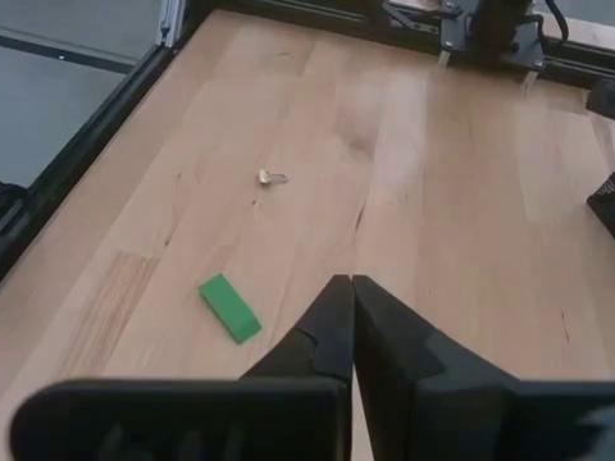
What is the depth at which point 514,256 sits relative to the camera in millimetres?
337

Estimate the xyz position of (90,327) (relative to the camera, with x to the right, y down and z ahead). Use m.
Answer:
(-0.141, 0.063, 0.272)

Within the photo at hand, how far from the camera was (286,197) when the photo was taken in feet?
1.15

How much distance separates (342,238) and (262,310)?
8.8cm

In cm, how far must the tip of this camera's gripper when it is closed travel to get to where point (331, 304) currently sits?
2.6

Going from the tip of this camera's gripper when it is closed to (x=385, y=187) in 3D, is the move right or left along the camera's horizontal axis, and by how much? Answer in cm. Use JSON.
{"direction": "right", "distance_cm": 5.7}

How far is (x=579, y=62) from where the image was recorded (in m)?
0.51

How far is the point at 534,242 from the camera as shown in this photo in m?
0.35

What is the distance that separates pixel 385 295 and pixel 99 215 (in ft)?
0.97

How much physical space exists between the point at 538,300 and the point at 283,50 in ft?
1.23

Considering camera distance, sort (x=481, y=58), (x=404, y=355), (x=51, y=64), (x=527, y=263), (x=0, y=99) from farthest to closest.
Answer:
(x=51, y=64)
(x=0, y=99)
(x=481, y=58)
(x=527, y=263)
(x=404, y=355)

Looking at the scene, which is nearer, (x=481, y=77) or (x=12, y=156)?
(x=481, y=77)

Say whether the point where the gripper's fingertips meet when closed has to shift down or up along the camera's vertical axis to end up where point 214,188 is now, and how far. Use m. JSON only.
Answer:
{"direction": "up", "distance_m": 0.053}

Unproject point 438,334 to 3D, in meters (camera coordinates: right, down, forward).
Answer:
(0.023, 0.018, 0.072)

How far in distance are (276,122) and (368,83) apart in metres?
0.13

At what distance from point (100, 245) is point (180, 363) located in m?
0.11

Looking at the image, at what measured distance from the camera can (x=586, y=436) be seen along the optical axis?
35 millimetres

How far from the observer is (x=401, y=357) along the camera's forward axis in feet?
0.21

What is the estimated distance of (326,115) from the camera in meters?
0.42

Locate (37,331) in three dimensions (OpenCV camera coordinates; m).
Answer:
(-0.172, 0.064, 0.267)

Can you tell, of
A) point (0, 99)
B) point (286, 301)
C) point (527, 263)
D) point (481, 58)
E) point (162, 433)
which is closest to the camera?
point (162, 433)

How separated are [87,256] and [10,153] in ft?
4.56

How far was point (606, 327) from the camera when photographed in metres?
0.31

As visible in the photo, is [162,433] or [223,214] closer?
[162,433]

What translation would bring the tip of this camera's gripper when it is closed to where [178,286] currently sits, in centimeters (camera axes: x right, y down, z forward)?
(-10.3, 2.2, 18.5)

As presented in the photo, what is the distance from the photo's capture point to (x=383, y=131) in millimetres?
415
